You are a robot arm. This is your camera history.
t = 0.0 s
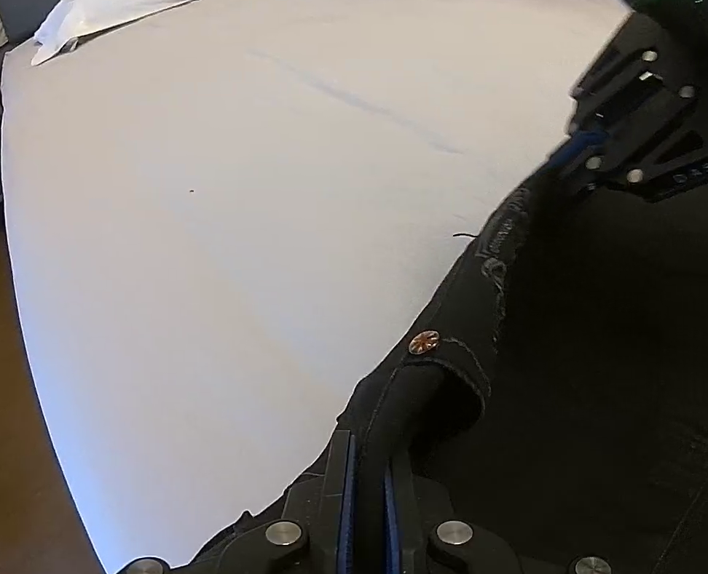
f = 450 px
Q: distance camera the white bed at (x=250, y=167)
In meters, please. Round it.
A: Around 0.33 m.
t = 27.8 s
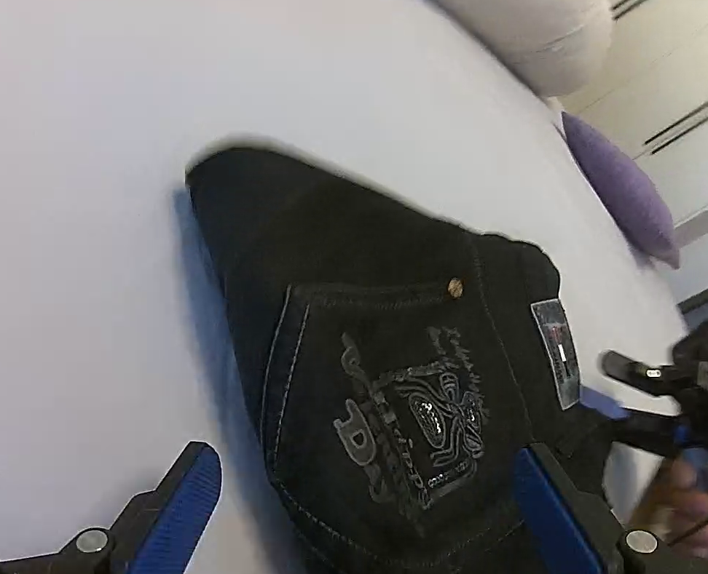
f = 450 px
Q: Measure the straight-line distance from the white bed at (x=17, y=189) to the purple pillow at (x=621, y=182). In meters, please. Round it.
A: Just about 1.03 m.
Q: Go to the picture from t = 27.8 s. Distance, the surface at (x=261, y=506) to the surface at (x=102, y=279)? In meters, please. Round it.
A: Close to 0.11 m.
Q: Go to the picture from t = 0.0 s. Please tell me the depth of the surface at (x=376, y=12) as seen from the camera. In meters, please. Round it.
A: The camera is 0.62 m from the surface at (x=376, y=12).
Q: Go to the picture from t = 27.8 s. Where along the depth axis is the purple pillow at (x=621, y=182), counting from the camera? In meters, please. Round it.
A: Roughly 0.85 m.
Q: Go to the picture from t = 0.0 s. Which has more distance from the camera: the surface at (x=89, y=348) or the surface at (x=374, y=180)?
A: Probably the surface at (x=374, y=180).
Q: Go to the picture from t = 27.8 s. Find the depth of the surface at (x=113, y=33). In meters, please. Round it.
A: Close to 0.24 m.
